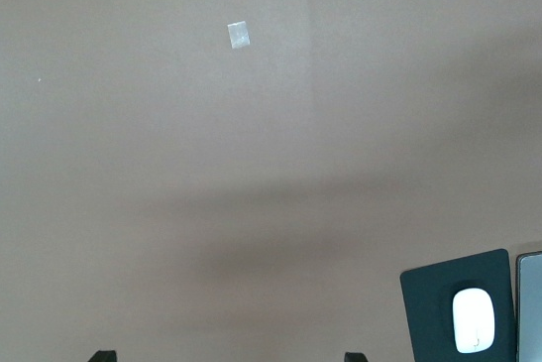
The breadth of the white mouse at 474,312 is about 0.058m.
In camera coordinates, the white mouse at 474,312 has a depth of 0.577m.
